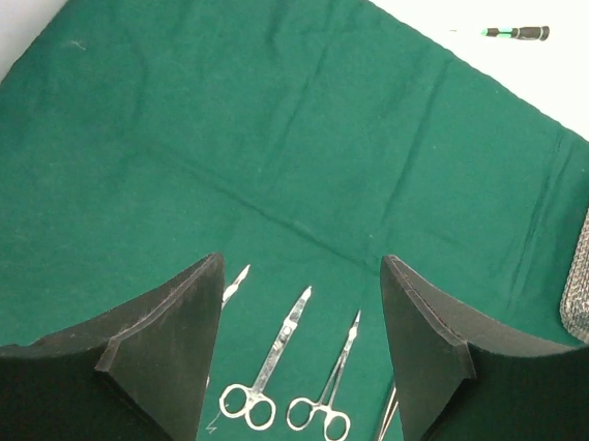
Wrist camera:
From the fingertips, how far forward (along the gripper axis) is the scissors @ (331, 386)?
roughly 4 cm
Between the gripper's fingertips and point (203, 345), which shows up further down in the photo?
point (203, 345)
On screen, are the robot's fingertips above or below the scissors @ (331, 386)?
above
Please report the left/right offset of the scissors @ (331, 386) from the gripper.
2 cm to the right
